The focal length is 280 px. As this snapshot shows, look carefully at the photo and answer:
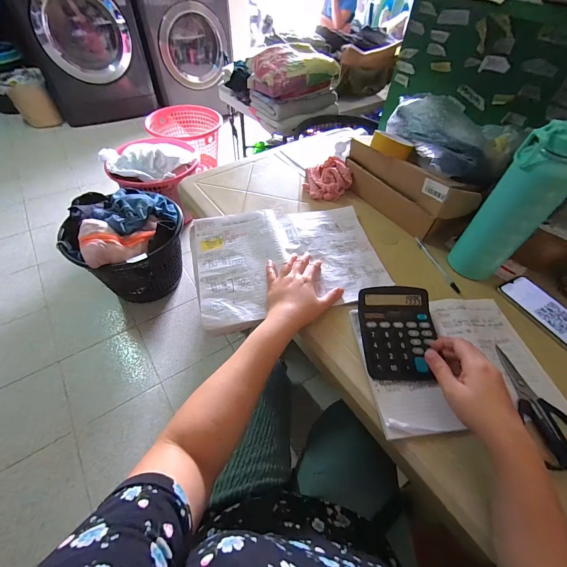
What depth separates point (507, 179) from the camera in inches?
16.98

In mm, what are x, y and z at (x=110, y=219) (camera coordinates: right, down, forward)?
(-636, -234, 1039)

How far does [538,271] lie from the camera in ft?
1.802

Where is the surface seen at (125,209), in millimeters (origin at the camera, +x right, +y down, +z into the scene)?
(-599, -281, 1069)

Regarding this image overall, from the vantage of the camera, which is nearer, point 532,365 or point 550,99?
point 532,365

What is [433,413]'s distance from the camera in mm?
392

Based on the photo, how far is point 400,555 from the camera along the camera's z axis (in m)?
0.437

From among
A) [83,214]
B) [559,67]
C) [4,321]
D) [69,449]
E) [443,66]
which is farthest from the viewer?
[4,321]

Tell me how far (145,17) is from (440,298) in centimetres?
270.5

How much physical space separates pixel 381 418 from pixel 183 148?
5.043ft

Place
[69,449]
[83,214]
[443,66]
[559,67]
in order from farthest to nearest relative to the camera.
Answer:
[83,214] > [69,449] > [443,66] > [559,67]

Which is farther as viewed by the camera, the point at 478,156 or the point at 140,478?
the point at 478,156

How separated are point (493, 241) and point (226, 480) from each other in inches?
22.92

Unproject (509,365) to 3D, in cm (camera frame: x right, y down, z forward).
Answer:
(34.7, 12.6, 43.4)

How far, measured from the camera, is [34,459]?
2.956 ft

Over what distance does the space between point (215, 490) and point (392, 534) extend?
28.4 centimetres

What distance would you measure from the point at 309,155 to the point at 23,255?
151.4 centimetres

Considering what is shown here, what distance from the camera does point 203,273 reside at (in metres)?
0.534

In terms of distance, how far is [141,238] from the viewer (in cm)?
105.5

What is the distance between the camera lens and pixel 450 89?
25.53 inches

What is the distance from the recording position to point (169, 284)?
4.161 feet

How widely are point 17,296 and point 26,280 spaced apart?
0.311 feet

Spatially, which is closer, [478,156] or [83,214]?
[478,156]
